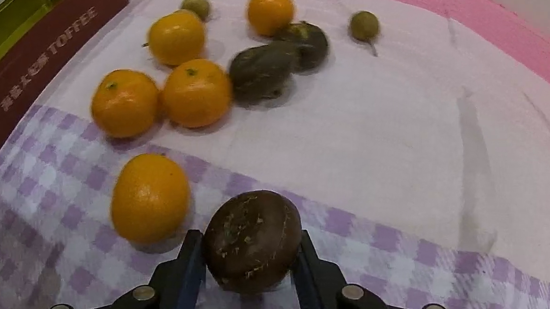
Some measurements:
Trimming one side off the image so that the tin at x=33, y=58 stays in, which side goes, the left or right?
right
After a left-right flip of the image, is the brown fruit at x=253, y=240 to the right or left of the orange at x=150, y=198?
left
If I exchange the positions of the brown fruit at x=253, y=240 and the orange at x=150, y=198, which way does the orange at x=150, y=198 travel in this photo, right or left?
right
